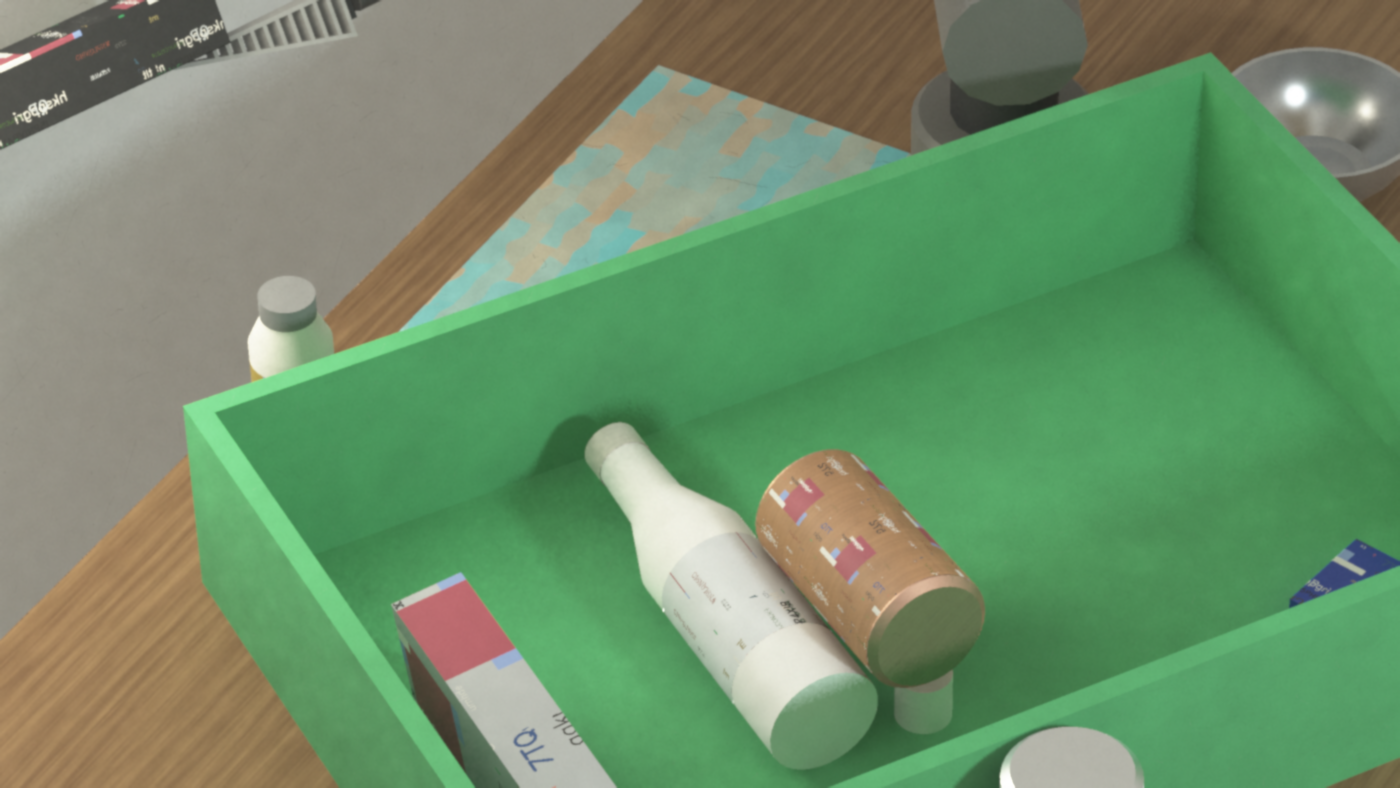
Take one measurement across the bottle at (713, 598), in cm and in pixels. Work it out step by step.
Actual span: about 5.9 cm
Endpoints: (676, 628), (768, 555)
Apparent span = sqrt((768 - 676)^2 + (628 - 555)^2) = 117 px
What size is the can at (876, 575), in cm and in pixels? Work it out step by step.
Actual span: about 13.2 cm
Endpoints: (783, 471), (956, 665)
Apparent span = sqrt((956 - 783)^2 + (665 - 471)^2) = 260 px
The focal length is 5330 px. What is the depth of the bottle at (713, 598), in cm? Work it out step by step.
Depth = focal length * actual span / apparent span = 5330 * 5.9 / 117 = 268.8 cm
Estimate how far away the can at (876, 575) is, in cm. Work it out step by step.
Depth = focal length * actual span / apparent span = 5330 * 13.2 / 260 = 270.6 cm
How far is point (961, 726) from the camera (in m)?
2.645
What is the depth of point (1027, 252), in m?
2.869
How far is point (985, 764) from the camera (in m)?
2.475
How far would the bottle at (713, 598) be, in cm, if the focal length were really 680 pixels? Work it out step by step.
Depth = focal length * actual span / apparent span = 680 * 5.9 / 117 = 34.3 cm
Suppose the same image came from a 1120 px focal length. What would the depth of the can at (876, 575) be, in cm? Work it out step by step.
Depth = focal length * actual span / apparent span = 1120 * 13.2 / 260 = 56.9 cm
